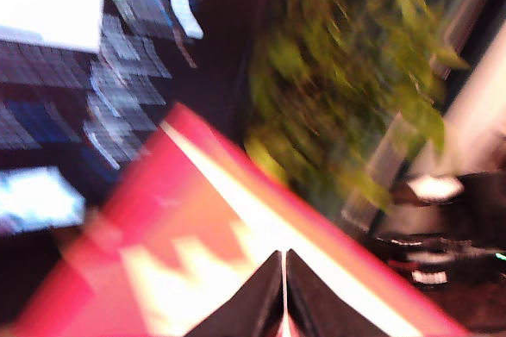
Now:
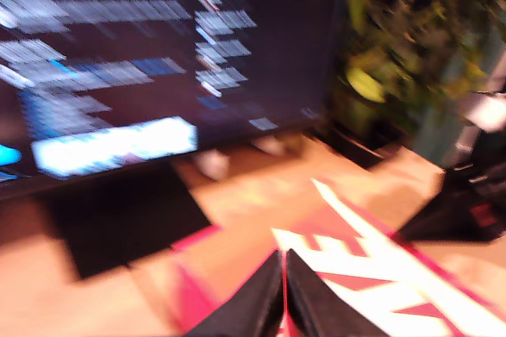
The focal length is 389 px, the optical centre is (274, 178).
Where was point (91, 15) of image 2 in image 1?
out of view
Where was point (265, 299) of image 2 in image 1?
on the gripper
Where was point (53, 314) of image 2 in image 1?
out of view
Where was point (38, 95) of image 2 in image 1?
out of view
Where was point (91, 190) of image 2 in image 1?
out of view
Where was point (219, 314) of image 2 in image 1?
on the gripper
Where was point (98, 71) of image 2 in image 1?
out of view
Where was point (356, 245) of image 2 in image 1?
hidden
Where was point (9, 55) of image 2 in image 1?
out of view
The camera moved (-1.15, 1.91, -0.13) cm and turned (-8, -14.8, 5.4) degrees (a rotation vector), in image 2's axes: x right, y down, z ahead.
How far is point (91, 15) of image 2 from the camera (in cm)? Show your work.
Same point in image 1: out of view, so can't triangulate
Depth ≈ 32.7 cm
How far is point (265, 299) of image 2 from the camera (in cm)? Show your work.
Same point in image 1: it moves with the camera, so can't triangulate
Depth ≈ 9.5 cm
